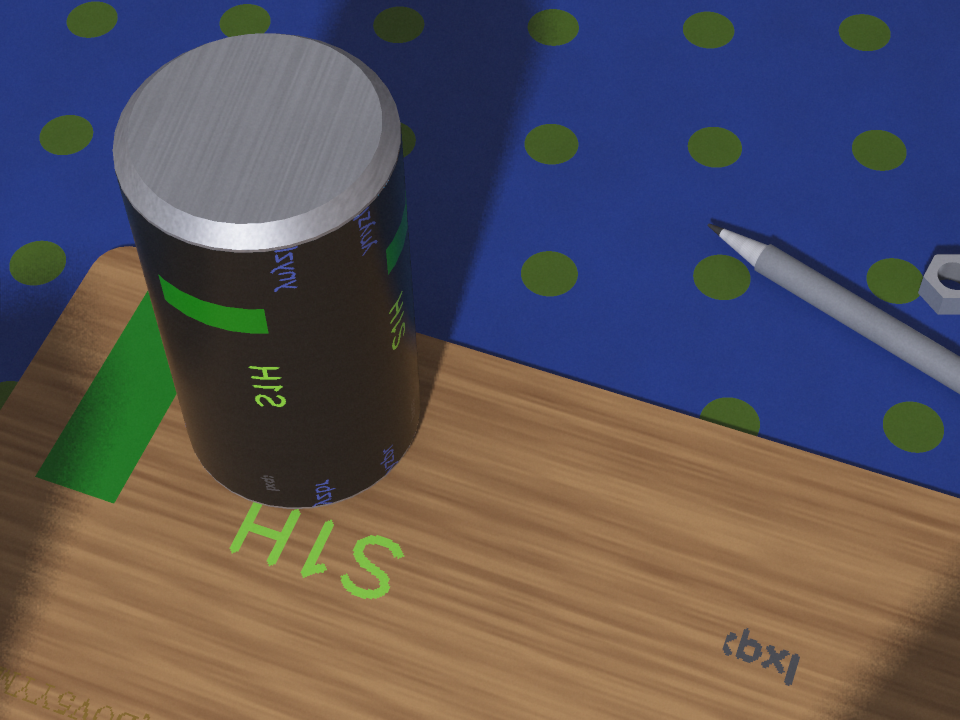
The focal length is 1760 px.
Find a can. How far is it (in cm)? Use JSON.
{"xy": [277, 262], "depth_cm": 39.0}
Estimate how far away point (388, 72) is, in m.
0.580
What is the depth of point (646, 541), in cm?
47.7
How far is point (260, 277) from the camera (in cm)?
39.4
